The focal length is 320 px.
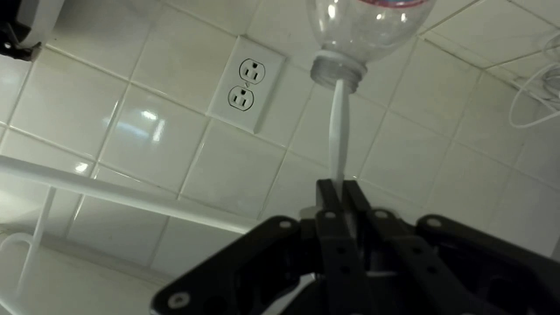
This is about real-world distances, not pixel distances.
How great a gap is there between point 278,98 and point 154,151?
17.8 centimetres

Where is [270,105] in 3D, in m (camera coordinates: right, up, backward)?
(-0.016, 0.074, -0.434)

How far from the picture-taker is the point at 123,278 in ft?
1.341

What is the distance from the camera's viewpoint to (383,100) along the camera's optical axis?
45.5 cm

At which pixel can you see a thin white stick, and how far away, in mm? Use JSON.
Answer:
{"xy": [339, 127], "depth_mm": 171}

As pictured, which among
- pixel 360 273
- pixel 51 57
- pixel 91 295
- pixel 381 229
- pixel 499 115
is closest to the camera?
pixel 360 273

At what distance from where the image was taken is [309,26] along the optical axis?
1.418ft

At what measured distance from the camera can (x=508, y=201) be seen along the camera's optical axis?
494 millimetres

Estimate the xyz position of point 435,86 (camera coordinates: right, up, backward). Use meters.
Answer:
(0.222, 0.106, -0.465)

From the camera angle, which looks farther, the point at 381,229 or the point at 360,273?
the point at 381,229

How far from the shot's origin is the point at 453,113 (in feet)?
1.547

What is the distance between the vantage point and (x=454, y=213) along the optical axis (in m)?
0.483

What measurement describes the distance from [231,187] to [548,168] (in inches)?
19.18

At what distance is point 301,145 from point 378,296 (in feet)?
1.195

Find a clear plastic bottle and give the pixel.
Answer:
(337,70)

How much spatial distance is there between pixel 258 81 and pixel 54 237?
333 mm

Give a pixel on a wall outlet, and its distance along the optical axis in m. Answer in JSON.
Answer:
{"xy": [246, 85], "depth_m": 0.425}

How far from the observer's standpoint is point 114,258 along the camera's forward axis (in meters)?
0.423

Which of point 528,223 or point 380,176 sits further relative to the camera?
point 528,223

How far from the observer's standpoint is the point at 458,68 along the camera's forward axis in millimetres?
468
